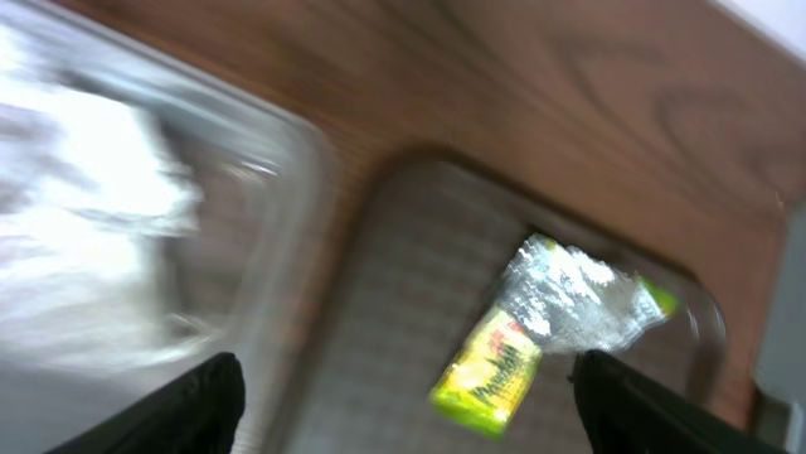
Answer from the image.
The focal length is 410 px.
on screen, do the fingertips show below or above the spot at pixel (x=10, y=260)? below
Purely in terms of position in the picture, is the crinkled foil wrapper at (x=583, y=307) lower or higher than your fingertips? higher
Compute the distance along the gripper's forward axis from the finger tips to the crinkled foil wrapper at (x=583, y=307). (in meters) 0.164
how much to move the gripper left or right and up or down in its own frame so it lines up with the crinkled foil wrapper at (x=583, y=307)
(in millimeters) right by 126, down by 105
